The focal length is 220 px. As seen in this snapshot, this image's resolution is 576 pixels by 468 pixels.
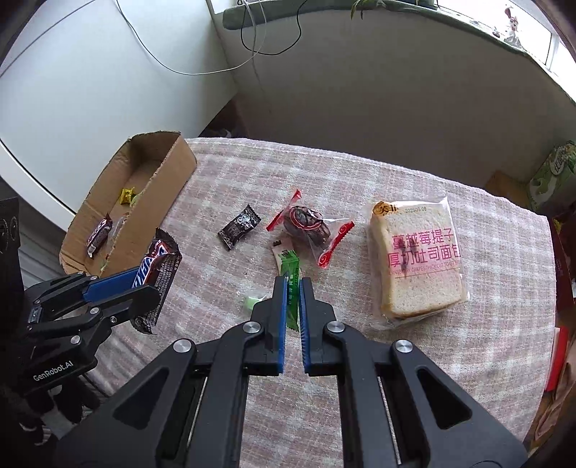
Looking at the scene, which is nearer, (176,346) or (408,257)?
(176,346)

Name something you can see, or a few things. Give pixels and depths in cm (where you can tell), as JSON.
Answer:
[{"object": "green candy packet", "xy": [291, 284]}, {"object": "pink sachet", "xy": [279, 252]}, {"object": "bagged toast loaf", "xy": [418, 262], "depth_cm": 16.7}, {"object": "pale green candy", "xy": [252, 301]}, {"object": "red-ended wrapped date", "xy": [308, 225], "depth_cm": 20.3}, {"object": "black candy", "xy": [239, 226], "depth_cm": 24.2}]

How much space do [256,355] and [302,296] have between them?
0.039 meters

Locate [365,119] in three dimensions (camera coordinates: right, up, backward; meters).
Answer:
(0.230, 0.324, -0.580)

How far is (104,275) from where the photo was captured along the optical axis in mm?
184

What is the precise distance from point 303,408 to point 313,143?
74.8 cm

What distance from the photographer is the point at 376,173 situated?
0.258 m

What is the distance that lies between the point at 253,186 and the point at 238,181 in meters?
0.025

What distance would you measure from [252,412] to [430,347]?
0.595ft

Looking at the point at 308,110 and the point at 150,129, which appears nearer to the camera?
the point at 150,129

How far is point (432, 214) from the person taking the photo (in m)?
0.176

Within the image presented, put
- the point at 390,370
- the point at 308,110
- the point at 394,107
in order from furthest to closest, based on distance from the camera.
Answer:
the point at 308,110
the point at 394,107
the point at 390,370

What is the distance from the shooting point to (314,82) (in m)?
0.530

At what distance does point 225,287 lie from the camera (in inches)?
8.73

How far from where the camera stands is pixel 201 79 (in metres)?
0.495

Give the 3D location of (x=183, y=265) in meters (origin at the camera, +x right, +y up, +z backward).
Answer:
(-0.126, -0.045, -0.242)

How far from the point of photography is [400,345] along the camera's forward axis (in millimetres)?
64

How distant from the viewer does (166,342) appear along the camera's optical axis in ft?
0.646
